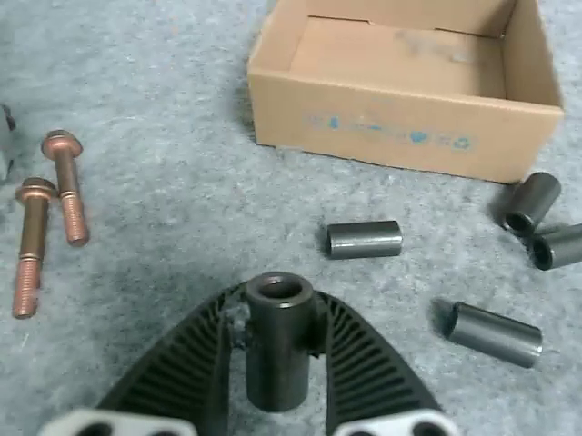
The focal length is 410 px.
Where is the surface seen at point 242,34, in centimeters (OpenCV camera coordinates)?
(-4.5, -14.3, 32.1)

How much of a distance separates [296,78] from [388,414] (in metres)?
0.17

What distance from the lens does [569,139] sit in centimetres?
25.8

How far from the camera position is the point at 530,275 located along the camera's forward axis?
0.663 ft

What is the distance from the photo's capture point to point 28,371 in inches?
6.79

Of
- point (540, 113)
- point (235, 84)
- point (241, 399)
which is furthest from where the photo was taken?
point (235, 84)

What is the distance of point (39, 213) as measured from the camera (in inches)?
8.40

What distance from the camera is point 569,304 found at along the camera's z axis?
193mm

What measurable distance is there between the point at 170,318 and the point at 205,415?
0.384ft

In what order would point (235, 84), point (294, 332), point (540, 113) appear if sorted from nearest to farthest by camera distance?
1. point (294, 332)
2. point (540, 113)
3. point (235, 84)

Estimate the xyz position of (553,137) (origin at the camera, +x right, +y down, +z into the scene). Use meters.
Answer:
(0.159, -0.051, 0.258)

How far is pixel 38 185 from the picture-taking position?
218 millimetres

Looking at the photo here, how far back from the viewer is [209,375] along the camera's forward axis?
87 millimetres

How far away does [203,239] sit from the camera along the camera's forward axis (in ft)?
0.70

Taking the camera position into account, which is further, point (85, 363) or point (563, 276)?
point (563, 276)

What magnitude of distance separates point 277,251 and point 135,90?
0.16m

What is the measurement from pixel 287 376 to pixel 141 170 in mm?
173

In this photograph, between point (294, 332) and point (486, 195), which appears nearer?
point (294, 332)

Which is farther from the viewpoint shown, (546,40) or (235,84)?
(235,84)

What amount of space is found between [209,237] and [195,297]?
0.111 feet

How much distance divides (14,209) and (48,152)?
3.8cm

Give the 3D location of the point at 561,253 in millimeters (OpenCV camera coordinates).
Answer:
(123, 17, 194)

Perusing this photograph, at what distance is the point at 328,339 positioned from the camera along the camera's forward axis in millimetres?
101
